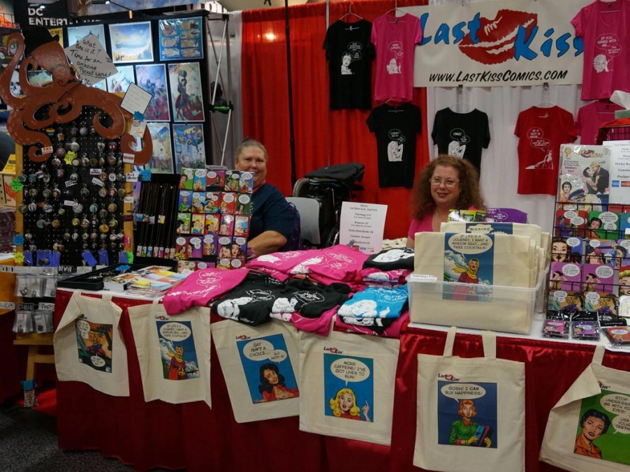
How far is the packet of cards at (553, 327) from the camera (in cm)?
168.7
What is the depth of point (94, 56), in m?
2.53
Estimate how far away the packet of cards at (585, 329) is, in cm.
167.7
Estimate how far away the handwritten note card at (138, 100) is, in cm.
253.3
